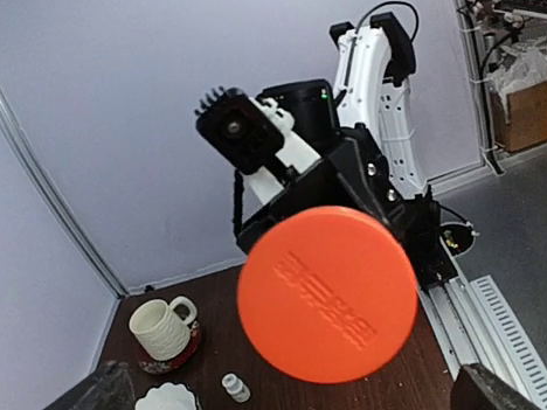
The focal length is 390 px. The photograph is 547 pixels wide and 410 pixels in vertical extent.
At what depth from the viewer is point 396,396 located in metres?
0.50

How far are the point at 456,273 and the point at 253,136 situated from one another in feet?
1.77

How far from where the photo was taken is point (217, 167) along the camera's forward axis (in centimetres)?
86.1

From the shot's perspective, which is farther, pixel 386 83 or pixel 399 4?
pixel 399 4

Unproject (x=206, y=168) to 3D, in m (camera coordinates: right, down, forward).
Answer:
(-0.149, -0.080, 0.863)

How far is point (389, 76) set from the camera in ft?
1.76

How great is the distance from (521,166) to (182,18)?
2.637 ft

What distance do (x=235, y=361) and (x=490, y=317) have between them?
441 millimetres

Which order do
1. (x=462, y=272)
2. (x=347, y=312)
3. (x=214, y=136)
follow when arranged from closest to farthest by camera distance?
(x=347, y=312)
(x=214, y=136)
(x=462, y=272)

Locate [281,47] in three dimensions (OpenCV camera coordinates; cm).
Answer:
(1.3, -30.7, 72.5)

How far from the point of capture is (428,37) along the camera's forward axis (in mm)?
707

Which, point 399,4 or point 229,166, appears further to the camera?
point 229,166

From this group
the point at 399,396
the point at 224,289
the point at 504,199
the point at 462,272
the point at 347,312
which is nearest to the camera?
the point at 347,312

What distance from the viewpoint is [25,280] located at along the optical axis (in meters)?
0.73

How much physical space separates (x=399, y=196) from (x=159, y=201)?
0.75m

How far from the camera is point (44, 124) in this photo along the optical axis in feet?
2.62

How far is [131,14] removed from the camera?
2.248 feet

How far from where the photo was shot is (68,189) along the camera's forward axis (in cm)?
89.0

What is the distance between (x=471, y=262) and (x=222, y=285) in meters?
0.53

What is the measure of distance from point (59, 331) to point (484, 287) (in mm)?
863

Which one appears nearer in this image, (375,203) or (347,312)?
(347,312)

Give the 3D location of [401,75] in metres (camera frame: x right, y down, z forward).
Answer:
(0.185, -0.188, 0.528)

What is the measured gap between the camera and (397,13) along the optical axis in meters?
0.68
